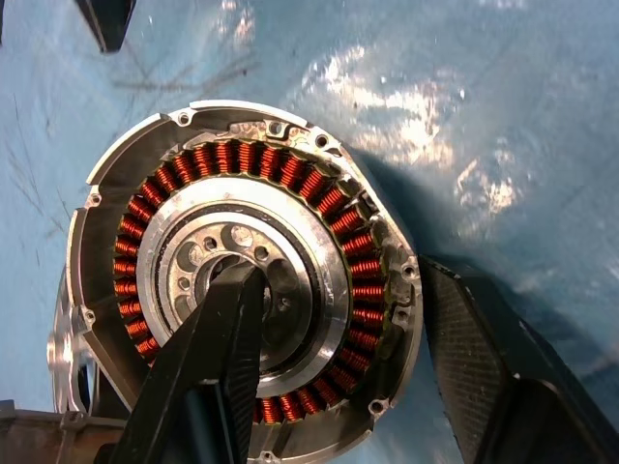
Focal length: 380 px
### Is pixel x=101, y=121 out past 130 millimetres from the camera? Answer yes or no.
yes

### Could you check which is nearer to the camera, pixel x=321, y=347 or pixel x=168, y=45?
Comparing pixel x=321, y=347 and pixel x=168, y=45, the smaller distance from the camera belongs to pixel x=321, y=347.

### Determine whether pixel x=403, y=52 or pixel x=578, y=17 is closer to the camera.
Between pixel x=403, y=52 and pixel x=578, y=17, the lens is nearest to pixel x=578, y=17.

### I want to know how far pixel x=604, y=78 is from the camera.
Along the camera's viewing axis, pixel x=604, y=78 is 79 millimetres out.

### Pixel x=426, y=156 — depth?
The camera depth at pixel x=426, y=156 is 98 millimetres.

